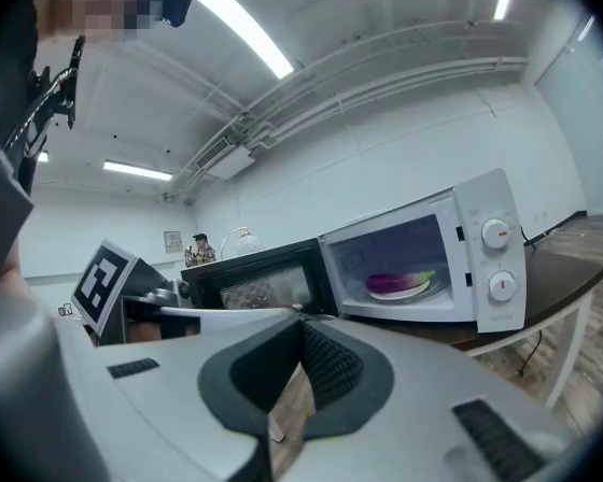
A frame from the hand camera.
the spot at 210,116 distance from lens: 80 in
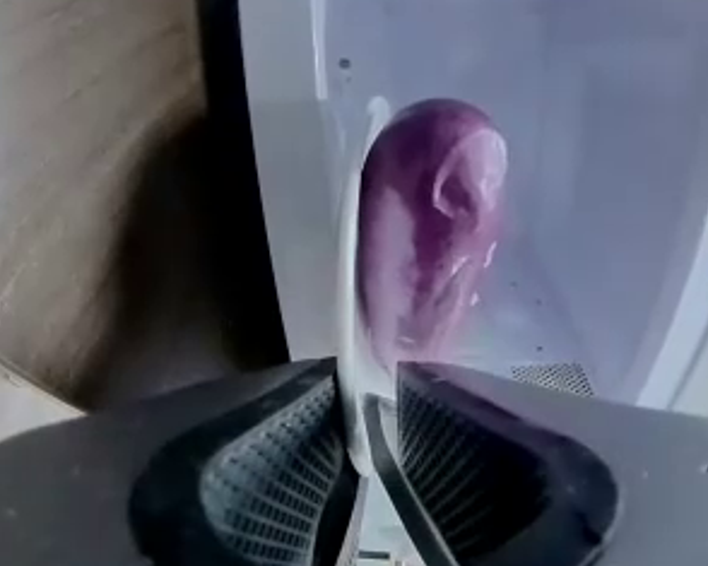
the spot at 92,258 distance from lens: 4 in
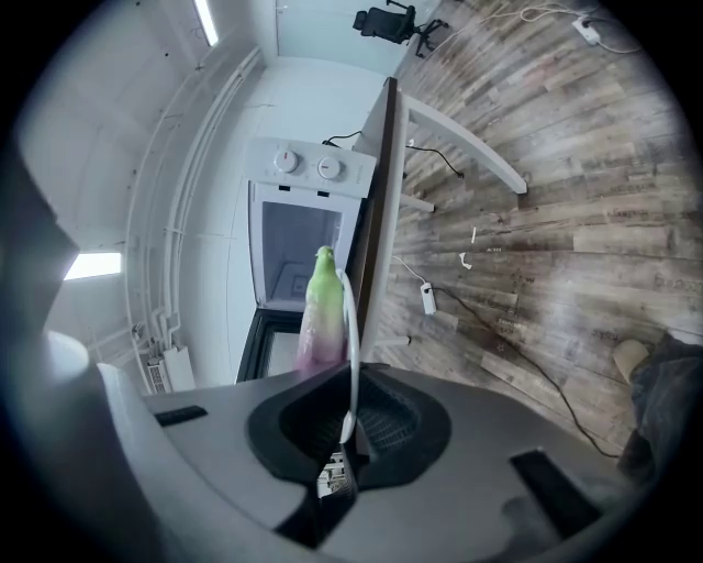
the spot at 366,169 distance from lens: 11 in
